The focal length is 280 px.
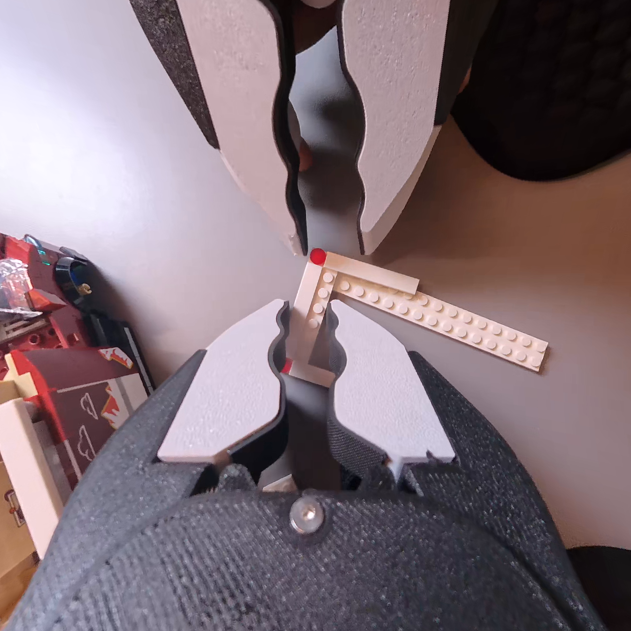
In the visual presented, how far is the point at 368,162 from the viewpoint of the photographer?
0.323 feet

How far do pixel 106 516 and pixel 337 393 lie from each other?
0.055 meters

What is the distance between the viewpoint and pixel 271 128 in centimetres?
9.4

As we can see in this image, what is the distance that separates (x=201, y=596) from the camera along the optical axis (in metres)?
0.039

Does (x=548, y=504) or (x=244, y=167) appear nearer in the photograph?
(x=244, y=167)

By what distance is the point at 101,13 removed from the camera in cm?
15.6

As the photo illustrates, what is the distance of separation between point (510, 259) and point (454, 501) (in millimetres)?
143

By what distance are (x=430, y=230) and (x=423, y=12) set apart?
94mm

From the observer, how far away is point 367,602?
0.039 m

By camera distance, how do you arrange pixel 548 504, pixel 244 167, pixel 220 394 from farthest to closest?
pixel 548 504
pixel 244 167
pixel 220 394

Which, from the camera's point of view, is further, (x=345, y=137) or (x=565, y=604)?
(x=345, y=137)

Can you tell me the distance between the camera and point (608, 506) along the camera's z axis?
0.478ft

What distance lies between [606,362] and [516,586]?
0.167 meters

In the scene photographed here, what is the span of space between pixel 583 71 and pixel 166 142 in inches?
8.40

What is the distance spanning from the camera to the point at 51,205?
0.147 metres

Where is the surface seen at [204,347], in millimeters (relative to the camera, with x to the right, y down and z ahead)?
(-58, 17, 145)

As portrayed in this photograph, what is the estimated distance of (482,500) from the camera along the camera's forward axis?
5.6 cm

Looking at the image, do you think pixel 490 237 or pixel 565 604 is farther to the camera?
pixel 490 237

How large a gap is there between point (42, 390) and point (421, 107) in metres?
0.144

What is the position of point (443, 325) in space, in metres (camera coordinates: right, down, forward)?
(0.066, 0.006, 0.148)

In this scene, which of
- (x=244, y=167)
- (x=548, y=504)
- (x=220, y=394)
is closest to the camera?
(x=220, y=394)

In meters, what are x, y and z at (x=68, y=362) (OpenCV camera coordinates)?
(-0.089, 0.017, 0.099)

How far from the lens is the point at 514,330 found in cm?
15.0
